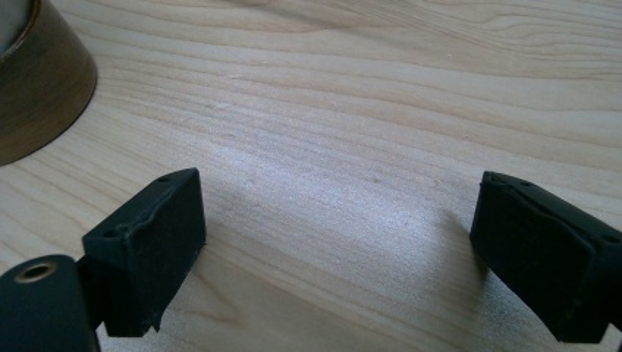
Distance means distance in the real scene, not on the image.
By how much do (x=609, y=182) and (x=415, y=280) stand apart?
0.254 ft

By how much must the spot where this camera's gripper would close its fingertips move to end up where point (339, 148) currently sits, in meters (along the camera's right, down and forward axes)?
(0.002, -0.016, 0.002)

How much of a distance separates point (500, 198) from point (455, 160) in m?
0.036

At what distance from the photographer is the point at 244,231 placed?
0.331ft

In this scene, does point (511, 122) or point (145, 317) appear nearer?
point (145, 317)

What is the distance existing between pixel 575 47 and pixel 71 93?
0.670 feet

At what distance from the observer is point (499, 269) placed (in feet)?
0.260

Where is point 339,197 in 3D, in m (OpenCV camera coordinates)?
(0.010, 0.007, 0.106)

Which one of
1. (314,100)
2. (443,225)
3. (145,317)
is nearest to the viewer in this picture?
(145,317)

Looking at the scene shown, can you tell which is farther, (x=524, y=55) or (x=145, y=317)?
(x=524, y=55)

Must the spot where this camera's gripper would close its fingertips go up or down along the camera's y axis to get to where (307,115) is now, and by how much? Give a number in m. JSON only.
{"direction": "up", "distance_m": 0.029}

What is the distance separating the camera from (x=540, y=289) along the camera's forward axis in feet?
0.221

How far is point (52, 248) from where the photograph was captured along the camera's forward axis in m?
0.099

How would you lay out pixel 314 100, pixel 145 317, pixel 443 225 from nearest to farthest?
pixel 145 317, pixel 443 225, pixel 314 100

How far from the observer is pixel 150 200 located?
0.223 feet

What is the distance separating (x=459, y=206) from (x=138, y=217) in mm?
93

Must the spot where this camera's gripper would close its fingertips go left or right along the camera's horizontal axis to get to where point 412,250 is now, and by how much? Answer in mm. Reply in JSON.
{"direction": "right", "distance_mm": 23}

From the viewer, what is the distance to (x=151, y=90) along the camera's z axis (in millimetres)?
127

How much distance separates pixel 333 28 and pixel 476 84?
0.213ft

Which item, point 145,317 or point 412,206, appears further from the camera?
point 412,206

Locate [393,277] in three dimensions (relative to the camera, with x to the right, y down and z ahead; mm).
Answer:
(25, 30, 94)

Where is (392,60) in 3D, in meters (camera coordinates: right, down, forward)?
(0.034, -0.048, 0.133)

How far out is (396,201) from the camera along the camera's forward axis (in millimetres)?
105

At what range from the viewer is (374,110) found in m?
0.122

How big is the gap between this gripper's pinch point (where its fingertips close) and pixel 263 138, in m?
0.033

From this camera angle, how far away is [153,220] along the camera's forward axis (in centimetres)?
6.4

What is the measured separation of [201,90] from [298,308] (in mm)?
90
